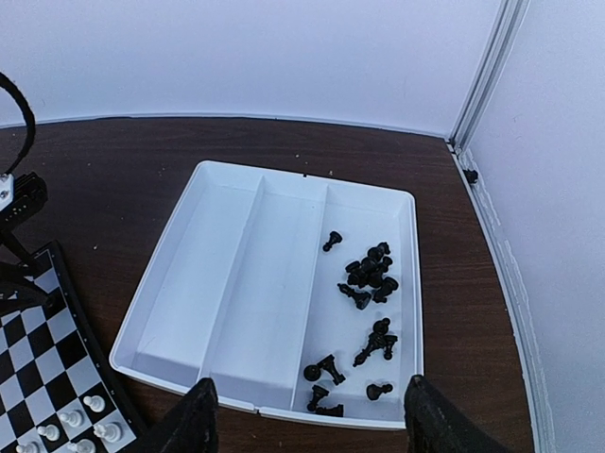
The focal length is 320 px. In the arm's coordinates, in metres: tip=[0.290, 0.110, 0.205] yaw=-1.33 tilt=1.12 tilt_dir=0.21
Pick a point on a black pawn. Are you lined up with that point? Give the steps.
Black pawn: at (374, 391)
Spot straight below the gripper: (296, 430)
Error right in the image: about 0.069 m
Error up in the image: about 0.034 m
Image right, in the arm's axes = (cos(yaw), sin(yaw)) = (cos(-1.33), sin(-1.33)) = (0.238, -0.971)
Image up, in the arm's axes = (-sin(yaw), cos(yaw)) = (0.971, 0.238)
Move = error right * image right + error up * image up = 0.069 * (0.238, -0.971) + 0.034 * (0.971, 0.238) = (0.049, -0.059) m
Goal = tip + move = (0.290, 0.110) + (0.049, -0.059) = (0.339, 0.051) m
Length of the move = sqrt(0.049^2 + (-0.059)^2) = 0.077 m
Lined up (within 0.02 m)? 0.077 >= 0.02, so no
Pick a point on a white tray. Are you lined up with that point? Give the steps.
White tray: at (238, 304)
Spot straight below the gripper: (296, 430)
Error right in the image: about -0.059 m
Error up in the image: about 0.123 m
Image right, in the arm's axes = (cos(yaw), sin(yaw)) = (cos(-1.33), sin(-1.33)) = (0.238, -0.971)
Image up, in the arm's axes = (-sin(yaw), cos(yaw)) = (0.971, 0.238)
Move = error right * image right + error up * image up = -0.059 * (0.238, -0.971) + 0.123 * (0.971, 0.238) = (0.105, 0.087) m
Goal = tip + move = (0.290, 0.110) + (0.105, 0.087) = (0.395, 0.197) m
Length of the move = sqrt(0.105^2 + 0.087^2) = 0.136 m
Lined up (within 0.02 m)? 0.136 >= 0.02, so no
